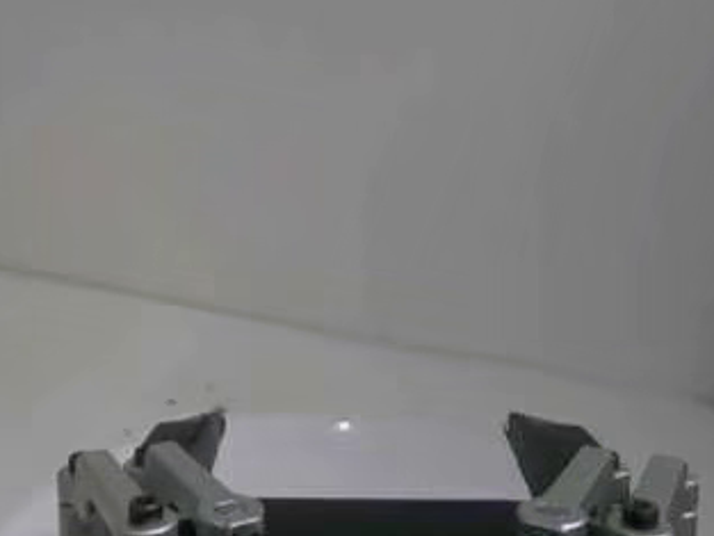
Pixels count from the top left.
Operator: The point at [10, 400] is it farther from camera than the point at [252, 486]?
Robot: Yes
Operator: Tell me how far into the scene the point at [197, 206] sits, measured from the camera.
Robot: Around 58.8 centimeters
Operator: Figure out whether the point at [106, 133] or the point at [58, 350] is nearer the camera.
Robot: The point at [58, 350]
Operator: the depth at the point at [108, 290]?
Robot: Around 61.9 centimeters
